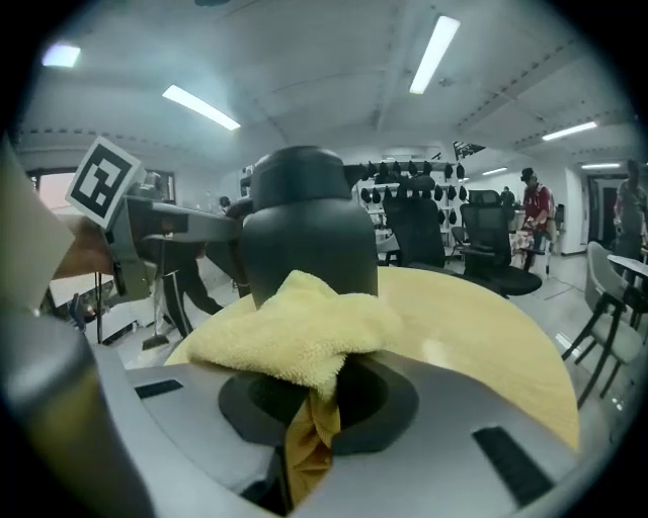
range to the surface at (228, 239): 0.16 m
the surface at (305, 128) z distance from camera: 2.50 m
camera range to the surface at (446, 205): 2.22 m
the surface at (384, 189) depth from viewpoint: 2.33 m
sensor-to-surface at (236, 153) distance: 2.79 m
the surface at (308, 125) → the surface at (384, 189) length: 1.98 m
